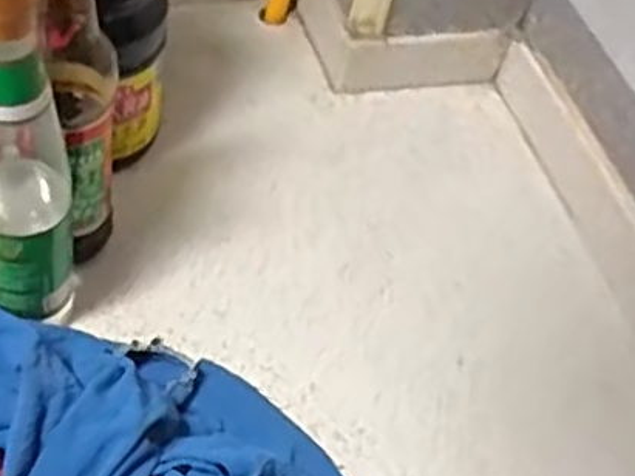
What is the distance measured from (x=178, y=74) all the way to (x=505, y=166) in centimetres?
27.1

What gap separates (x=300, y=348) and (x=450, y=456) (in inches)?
4.59

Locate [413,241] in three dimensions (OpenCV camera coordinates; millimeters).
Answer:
(65, 4, 737)

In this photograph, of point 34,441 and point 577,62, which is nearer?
point 34,441

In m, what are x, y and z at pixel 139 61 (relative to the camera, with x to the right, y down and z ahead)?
(-0.121, -0.120, 0.659)

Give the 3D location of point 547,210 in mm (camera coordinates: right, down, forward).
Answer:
(168, -18, 795)

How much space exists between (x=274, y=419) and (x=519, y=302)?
0.206 m

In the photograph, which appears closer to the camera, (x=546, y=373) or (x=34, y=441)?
(x=34, y=441)

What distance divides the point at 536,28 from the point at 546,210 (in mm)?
150

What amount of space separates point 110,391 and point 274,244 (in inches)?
8.62

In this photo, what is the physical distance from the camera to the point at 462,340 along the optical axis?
0.686m

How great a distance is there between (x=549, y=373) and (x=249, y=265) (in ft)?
0.693

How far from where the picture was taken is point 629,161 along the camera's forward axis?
72.8cm

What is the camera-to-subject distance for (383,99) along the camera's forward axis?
842 mm

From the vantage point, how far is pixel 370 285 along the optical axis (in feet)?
2.298

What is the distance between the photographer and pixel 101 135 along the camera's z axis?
1.924 feet

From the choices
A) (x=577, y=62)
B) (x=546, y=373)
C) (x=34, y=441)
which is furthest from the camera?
(x=577, y=62)

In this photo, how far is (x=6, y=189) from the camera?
566 mm

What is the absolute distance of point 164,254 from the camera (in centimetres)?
68.7

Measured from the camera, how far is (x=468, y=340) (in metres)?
0.687

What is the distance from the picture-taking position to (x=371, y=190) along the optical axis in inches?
29.99

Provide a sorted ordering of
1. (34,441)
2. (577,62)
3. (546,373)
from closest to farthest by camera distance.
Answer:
(34,441), (546,373), (577,62)
